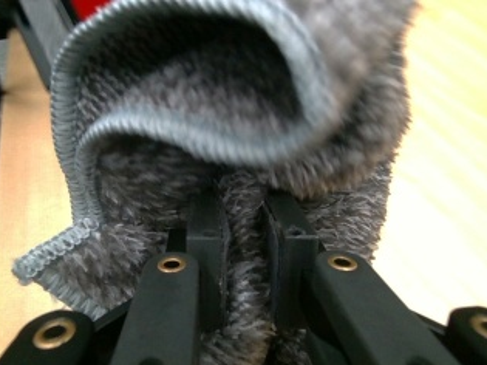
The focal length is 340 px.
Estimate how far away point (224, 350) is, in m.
0.08
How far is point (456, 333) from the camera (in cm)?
5.5
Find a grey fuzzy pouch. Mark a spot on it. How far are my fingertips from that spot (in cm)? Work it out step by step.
Where the fingertips would meet: pixel (236, 205), depth: about 11.2 cm
Grey fuzzy pouch: pixel (235, 96), depth: about 7.9 cm
Forward = object depth - fingertip depth = 7.9 - 11.2 = -3.3 cm
Right of the fingertips: about -0.3 cm
Down from the fingertips: about -2.7 cm
Distance = sqrt(forward^2 + right^2 + down^2) = sqrt((-3.3)^2 + (-0.3)^2 + (-2.7)^2) = 4.3 cm
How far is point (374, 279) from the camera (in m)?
0.06
